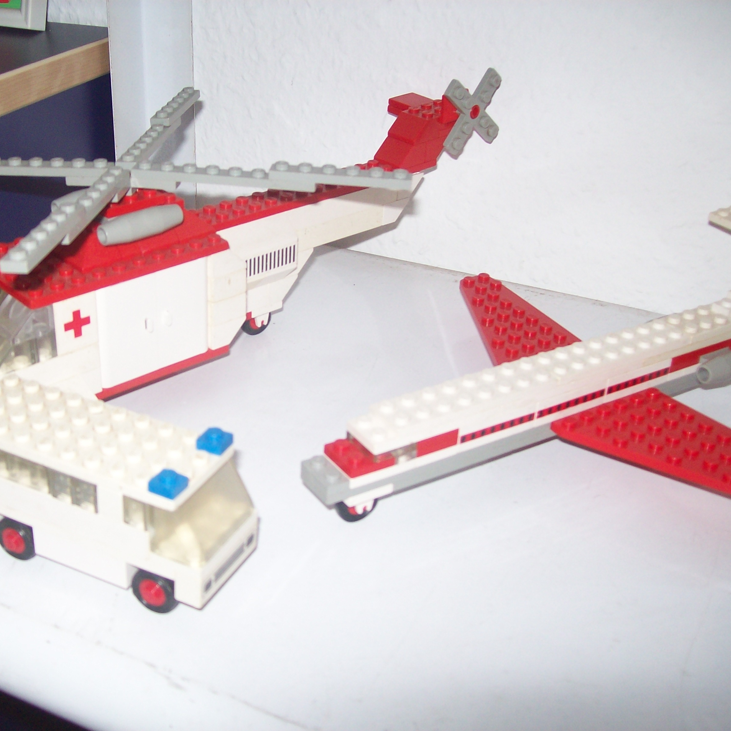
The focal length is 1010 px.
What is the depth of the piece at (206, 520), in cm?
27.7
